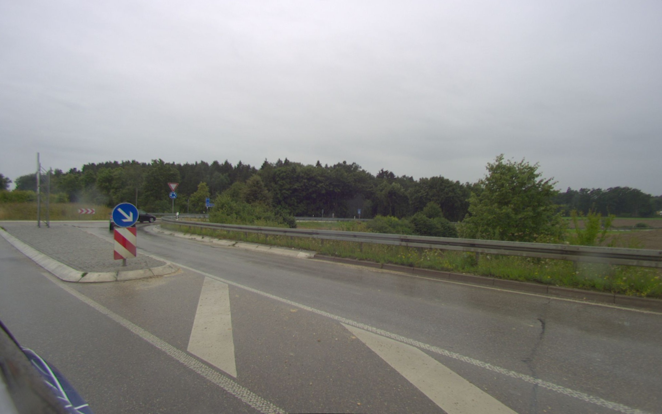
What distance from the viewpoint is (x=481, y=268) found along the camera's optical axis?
8264mm

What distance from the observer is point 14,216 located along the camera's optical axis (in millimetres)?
33533

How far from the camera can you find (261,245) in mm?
15627

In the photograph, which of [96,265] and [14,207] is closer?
[96,265]

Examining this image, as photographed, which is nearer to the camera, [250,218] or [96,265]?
[96,265]

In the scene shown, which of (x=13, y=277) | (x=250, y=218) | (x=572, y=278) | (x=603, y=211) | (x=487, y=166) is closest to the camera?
(x=572, y=278)

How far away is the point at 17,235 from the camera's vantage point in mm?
19677

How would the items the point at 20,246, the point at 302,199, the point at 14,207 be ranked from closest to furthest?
the point at 20,246
the point at 14,207
the point at 302,199

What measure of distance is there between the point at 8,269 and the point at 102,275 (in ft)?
13.4

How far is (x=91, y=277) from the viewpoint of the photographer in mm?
7716

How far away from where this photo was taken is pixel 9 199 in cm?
3837

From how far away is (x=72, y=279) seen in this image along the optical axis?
7498mm

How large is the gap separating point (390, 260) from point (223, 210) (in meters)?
24.3

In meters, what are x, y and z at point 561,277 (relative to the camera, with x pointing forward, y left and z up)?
(6.86, -4.70, -1.40)

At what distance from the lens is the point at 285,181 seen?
7831 centimetres

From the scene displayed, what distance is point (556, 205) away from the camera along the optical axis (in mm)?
12687

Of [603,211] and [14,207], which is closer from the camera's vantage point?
[603,211]

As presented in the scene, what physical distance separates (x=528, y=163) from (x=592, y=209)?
463 centimetres

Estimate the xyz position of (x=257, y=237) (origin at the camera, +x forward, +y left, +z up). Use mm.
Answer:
(16939, 3370, -1506)

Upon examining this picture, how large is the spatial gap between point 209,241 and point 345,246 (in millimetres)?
9301

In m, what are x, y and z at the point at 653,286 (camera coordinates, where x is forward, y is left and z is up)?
(5.95, -5.66, -1.36)

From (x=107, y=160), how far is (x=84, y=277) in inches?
104

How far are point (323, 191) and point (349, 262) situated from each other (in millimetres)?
69371
